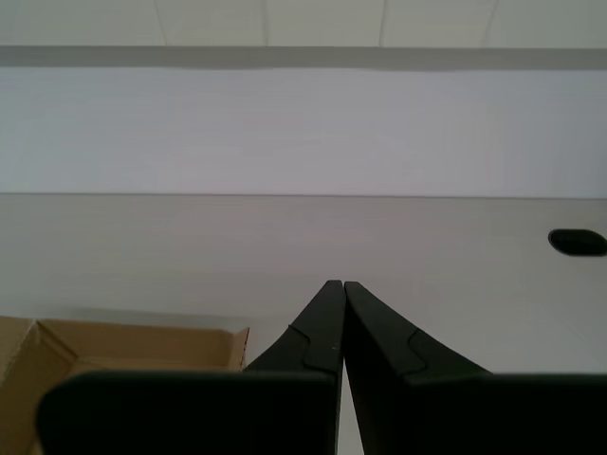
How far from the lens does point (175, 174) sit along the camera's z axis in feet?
2.132

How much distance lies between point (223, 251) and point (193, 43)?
0.312 meters

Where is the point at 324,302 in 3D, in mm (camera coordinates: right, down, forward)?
(4, 18, 89)

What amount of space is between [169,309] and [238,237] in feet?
0.530

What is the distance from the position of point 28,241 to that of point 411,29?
2.237ft

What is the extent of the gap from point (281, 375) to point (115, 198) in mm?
756

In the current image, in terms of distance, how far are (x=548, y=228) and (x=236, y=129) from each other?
0.557 m

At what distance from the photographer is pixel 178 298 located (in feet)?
1.839

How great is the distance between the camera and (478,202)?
685 millimetres

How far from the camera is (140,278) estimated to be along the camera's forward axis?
0.582 m

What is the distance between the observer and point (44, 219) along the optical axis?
66.4 centimetres

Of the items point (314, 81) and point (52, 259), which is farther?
point (52, 259)

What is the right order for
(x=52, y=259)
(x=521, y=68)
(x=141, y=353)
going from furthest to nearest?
(x=52, y=259)
(x=521, y=68)
(x=141, y=353)

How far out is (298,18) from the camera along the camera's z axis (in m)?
0.427

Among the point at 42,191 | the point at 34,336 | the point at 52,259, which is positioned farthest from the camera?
the point at 42,191

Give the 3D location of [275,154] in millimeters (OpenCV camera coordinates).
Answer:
(-57, -125, 624)

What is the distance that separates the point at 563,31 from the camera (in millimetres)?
445

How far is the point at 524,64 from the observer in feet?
1.697

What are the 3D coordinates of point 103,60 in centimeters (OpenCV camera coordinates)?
(-27.4, -22.6, 49.1)

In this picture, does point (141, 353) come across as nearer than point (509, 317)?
Yes

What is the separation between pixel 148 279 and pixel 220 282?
4.50 inches

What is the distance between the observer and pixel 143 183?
2.172 feet

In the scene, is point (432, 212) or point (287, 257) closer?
point (287, 257)
